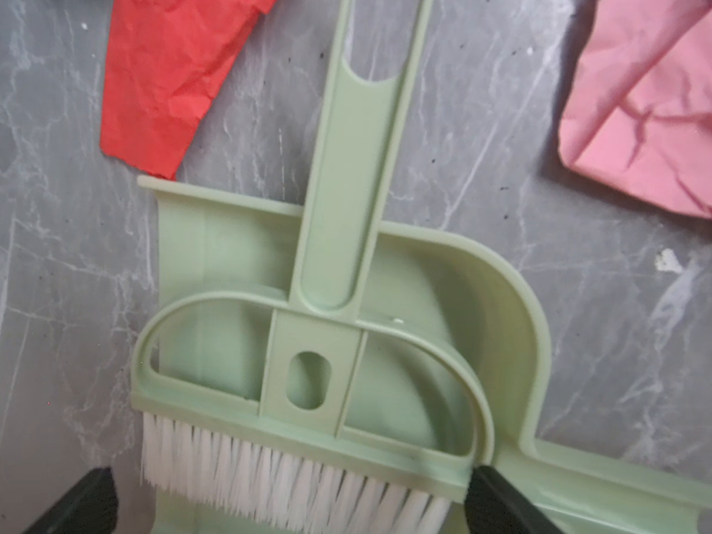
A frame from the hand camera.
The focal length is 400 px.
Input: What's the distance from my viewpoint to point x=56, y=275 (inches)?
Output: 4.9 inches
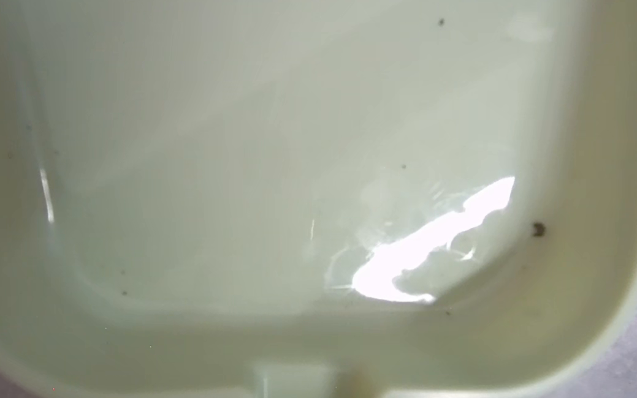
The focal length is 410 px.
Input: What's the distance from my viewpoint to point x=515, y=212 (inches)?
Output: 3.4 inches
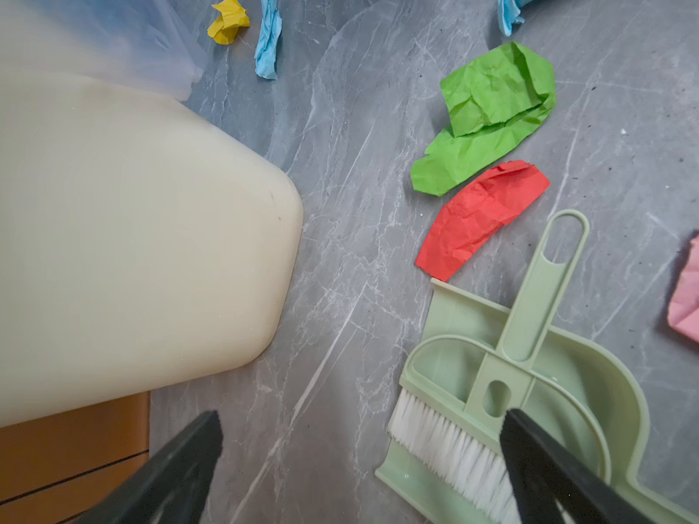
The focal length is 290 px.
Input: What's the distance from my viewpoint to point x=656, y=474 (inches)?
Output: 5.4 inches
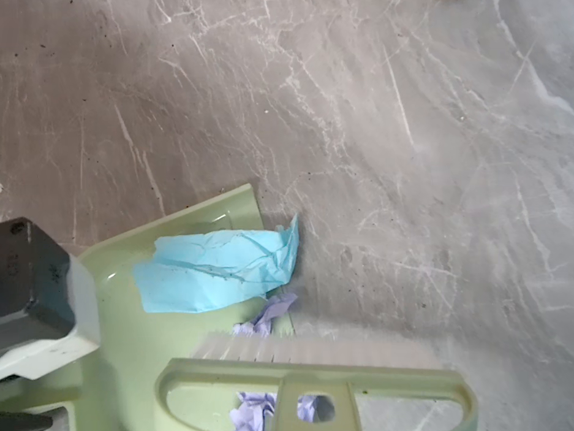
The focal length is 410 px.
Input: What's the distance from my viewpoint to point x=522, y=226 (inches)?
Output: 8.1 inches
